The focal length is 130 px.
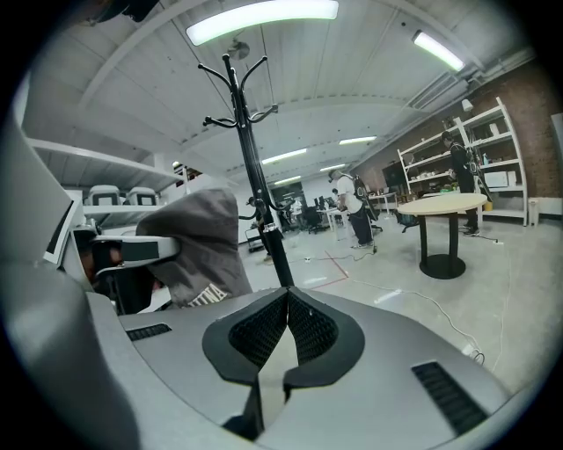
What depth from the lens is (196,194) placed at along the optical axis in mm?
148

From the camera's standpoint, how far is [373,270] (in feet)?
4.91

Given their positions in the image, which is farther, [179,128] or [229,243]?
[179,128]

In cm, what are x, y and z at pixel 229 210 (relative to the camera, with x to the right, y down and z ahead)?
(-7.8, -1.7, 16.6)

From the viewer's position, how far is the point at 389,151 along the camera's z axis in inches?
133.34

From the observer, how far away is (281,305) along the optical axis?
3.66 inches

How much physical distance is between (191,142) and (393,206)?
5.68 m

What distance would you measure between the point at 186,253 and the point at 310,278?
1.91 metres

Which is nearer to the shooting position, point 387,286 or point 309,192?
point 387,286

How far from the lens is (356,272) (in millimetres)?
1603

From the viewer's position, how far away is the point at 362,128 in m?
2.94

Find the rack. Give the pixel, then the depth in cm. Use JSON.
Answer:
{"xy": [254, 167], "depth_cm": 41.1}

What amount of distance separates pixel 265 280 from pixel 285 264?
191.5 cm

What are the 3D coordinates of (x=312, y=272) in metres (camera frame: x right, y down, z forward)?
(0.379, 0.769, 1.961)

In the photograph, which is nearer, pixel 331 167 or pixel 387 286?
pixel 387 286

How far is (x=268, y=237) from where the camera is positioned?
42.4 cm

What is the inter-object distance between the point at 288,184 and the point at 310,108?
290.7cm

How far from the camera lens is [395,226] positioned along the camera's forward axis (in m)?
2.69

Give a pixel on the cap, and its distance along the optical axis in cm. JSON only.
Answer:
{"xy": [201, 247], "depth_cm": 14.8}
